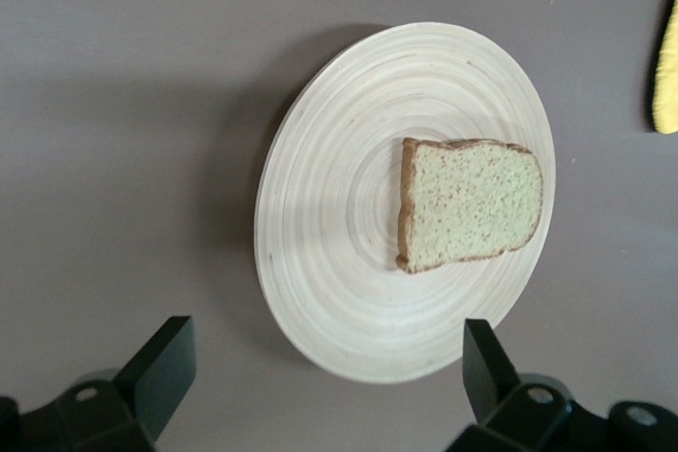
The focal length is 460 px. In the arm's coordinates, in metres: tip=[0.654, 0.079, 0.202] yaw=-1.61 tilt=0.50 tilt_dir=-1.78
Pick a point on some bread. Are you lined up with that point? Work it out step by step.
Bread: at (470, 191)
Spot straight below the gripper: (215, 219)
Offset right in the picture ≈ 0.217 m
Offset up in the picture ≈ 0.001 m
Picture right, in the arm's axes = (cos(yaw), sin(yaw)) = (cos(-1.61), sin(-1.61)) = (-0.039, -0.999)
Picture up, in the arm's axes = (-sin(yaw), cos(yaw)) = (0.999, -0.039)
Move = offset right × picture right + offset up × picture up = 0.217 × (-0.039, -0.999) + 0.001 × (0.999, -0.039) = (-0.007, -0.217) m
Goal = tip + move = (0.654, 0.079) + (-0.007, -0.217) = (0.647, -0.138) m
Distance to move = √((-0.007)² + (-0.217)²) = 0.217 m
Lined up (within 0.02 m)? 0.217 ≥ 0.02, so no
